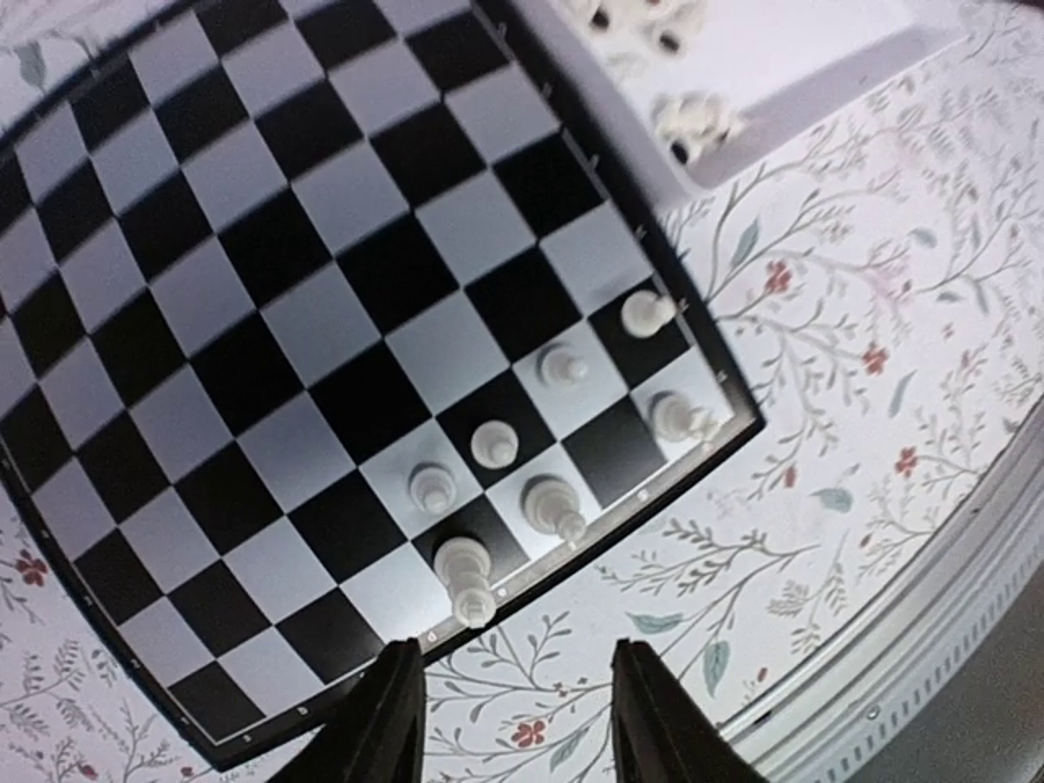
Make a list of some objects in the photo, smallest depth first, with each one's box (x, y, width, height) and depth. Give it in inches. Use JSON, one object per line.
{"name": "black and white chessboard", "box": [0, 0, 760, 767], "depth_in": 7.0}
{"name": "white chess piece", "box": [408, 465, 49, 50], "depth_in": 7.2}
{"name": "white chess piece", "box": [434, 537, 62, 91], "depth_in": 7.2}
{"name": "white chess piece", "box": [522, 476, 65, 70], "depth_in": 7.3}
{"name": "white chess piece", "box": [471, 421, 48, 49], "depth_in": 7.3}
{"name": "white chess piece", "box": [537, 344, 54, 44], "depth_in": 7.6}
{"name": "white chess piece", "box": [651, 392, 70, 52], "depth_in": 7.6}
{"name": "white chess piece", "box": [622, 290, 57, 49], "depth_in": 7.7}
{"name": "white plastic box", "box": [512, 0, 452, 209], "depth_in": 8.8}

